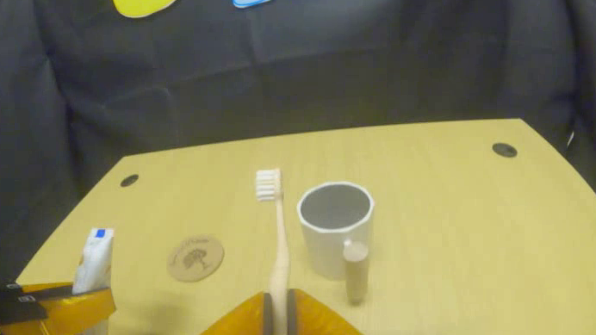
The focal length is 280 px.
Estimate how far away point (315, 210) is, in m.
0.310
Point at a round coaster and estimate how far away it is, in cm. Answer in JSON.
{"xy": [197, 256], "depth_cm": 37.0}
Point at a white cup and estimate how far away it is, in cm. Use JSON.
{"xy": [335, 207], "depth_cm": 31.5}
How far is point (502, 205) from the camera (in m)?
0.300
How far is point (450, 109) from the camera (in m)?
0.544
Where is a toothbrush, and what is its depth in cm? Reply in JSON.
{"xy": [266, 185], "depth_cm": 19.0}
